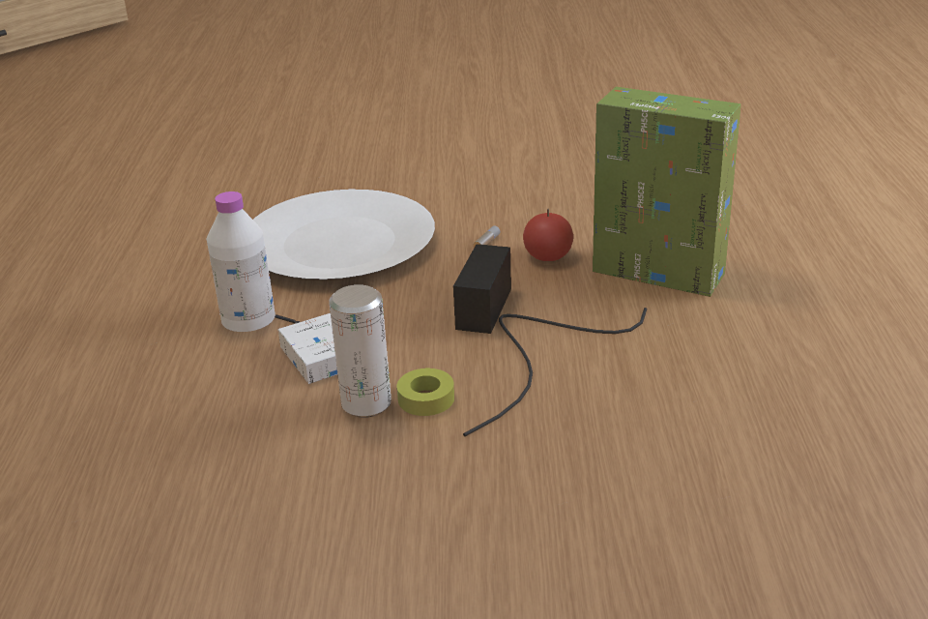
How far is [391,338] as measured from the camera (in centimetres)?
128.5

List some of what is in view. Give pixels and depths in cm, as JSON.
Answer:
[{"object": "plate", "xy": [343, 233], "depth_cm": 150.7}]

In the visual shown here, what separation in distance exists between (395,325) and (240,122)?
0.732m

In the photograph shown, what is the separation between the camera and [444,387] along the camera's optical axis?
1.164 meters

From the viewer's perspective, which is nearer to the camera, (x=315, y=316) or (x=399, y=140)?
(x=315, y=316)

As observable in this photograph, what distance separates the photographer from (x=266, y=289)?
130.2 centimetres

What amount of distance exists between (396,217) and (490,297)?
31.8 cm

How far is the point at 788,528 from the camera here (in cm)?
99.0

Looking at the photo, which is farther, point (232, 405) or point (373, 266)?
point (373, 266)

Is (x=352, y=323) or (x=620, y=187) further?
(x=620, y=187)

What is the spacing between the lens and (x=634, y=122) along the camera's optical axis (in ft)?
4.168

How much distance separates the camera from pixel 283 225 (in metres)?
1.523

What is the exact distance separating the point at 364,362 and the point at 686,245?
435mm

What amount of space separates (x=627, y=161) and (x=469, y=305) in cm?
25.3

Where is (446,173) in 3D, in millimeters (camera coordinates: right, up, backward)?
(-27, 205, -1672)

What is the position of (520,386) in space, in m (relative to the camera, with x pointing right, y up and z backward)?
(0.061, -0.083, -1.193)

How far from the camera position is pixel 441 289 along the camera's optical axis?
1376 mm

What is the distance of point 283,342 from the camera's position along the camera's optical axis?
1257 mm
